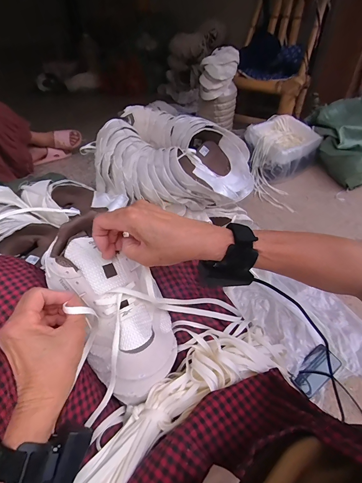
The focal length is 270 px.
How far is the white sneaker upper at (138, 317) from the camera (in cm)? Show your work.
Edges: (63, 226), (149, 391)
Real size ≈ 25.7 cm
Size in pixels = sqrt((149 - 63)^2 + (391 - 226)^2) = 186 px
Distance from the camera = focal length * real size / size in pixels = 270 * 25.7 / 186 = 37.3 cm
